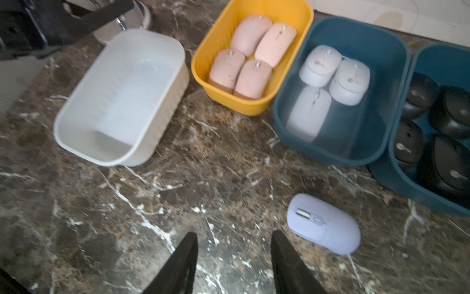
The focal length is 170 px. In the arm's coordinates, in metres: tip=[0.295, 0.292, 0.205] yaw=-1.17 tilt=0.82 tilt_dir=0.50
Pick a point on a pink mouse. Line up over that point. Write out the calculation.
Pink mouse: at (250, 31)
Going straight down, the gripper lands at: (246, 222)
Error right in the image: about 0.015 m
Error up in the image: about 0.350 m
Image right, in the arm's axes = (cos(yaw), sin(yaw)) = (cos(-1.17), sin(-1.17)) = (0.390, -0.921)
Image up, in the arm's axes = (-sin(yaw), cos(yaw)) = (0.921, 0.390)
Move = error right * image right + error up * image up = 0.015 * (0.390, -0.921) + 0.350 * (0.921, 0.390) = (0.328, 0.123) m
New position = tip + move = (0.295, 0.292) + (0.328, 0.123) = (0.623, 0.415) m
Distance to move = sqrt(0.328^2 + 0.123^2) = 0.350 m
Lined up before moving (within 0.02 m)? 0.350 >= 0.02, so no
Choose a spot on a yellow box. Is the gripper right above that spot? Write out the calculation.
Yellow box: at (292, 12)
Going straight down, the gripper lands at: (246, 222)
Error right in the image: about 0.103 m
Error up in the image: about 0.376 m
Image right, in the arm's axes = (cos(yaw), sin(yaw)) = (cos(-1.17), sin(-1.17)) = (0.390, -0.921)
Image up, in the arm's axes = (-sin(yaw), cos(yaw)) = (0.921, 0.390)
Move = error right * image right + error up * image up = 0.103 * (0.390, -0.921) + 0.376 * (0.921, 0.390) = (0.386, 0.052) m
New position = tip + move = (0.295, 0.292) + (0.386, 0.052) = (0.681, 0.344) m
Distance to move = sqrt(0.386^2 + 0.052^2) = 0.389 m
Lined up (within 0.02 m)? 0.389 >= 0.02, so no
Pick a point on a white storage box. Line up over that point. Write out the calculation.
White storage box: at (113, 118)
Going straight down, the gripper lands at: (246, 222)
Error right in the image: about -0.277 m
Error up in the image: about 0.182 m
Image right, in the arm's axes = (cos(yaw), sin(yaw)) = (cos(-1.17), sin(-1.17)) = (0.390, -0.921)
Image up, in the arm's axes = (-sin(yaw), cos(yaw)) = (0.921, 0.390)
Move = error right * image right + error up * image up = -0.277 * (0.390, -0.921) + 0.182 * (0.921, 0.390) = (0.060, 0.326) m
New position = tip + move = (0.295, 0.292) + (0.060, 0.326) = (0.355, 0.618) m
Distance to move = sqrt(0.060^2 + 0.326^2) = 0.331 m
Lined up before moving (within 0.02 m)? 0.331 >= 0.02, so no
